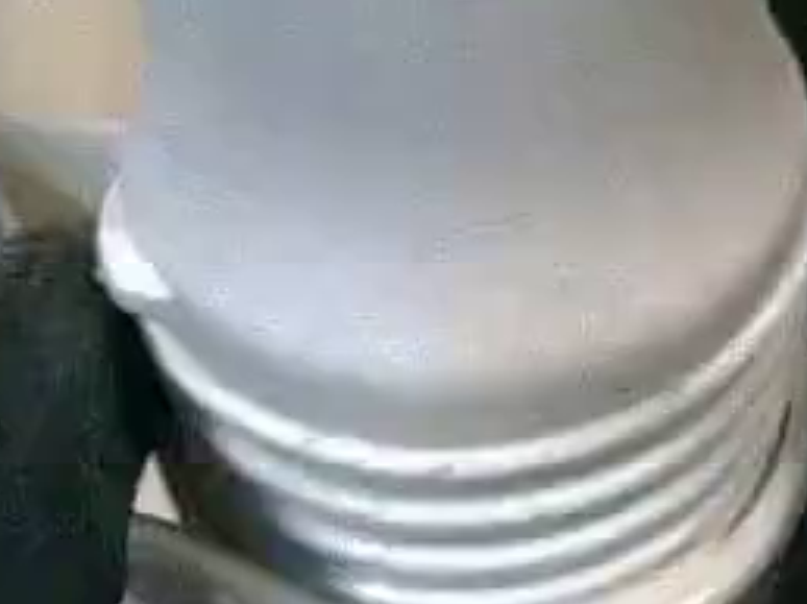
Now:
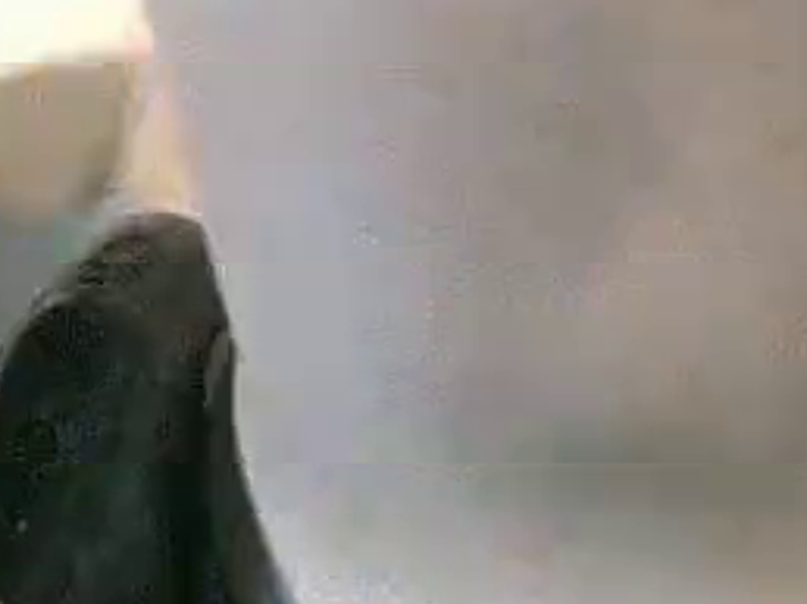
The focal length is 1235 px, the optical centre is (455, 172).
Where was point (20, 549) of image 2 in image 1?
on the gripper
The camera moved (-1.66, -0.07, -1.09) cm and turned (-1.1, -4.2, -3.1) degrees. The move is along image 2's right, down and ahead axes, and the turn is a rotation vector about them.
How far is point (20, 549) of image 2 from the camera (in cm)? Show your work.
In image 1: it moves with the camera, so can't triangulate
Depth by eye: about 6.2 cm
